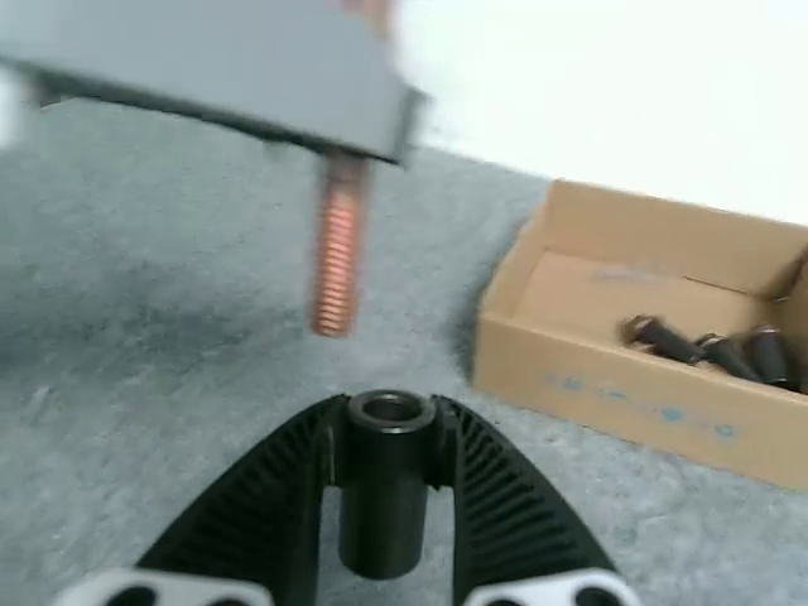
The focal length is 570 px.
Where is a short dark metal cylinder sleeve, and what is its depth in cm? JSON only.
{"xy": [385, 448], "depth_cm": 11.0}
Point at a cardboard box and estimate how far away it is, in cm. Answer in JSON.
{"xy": [601, 258], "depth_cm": 37.4}
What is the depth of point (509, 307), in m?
0.314
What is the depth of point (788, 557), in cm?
21.5
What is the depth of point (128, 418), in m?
0.266
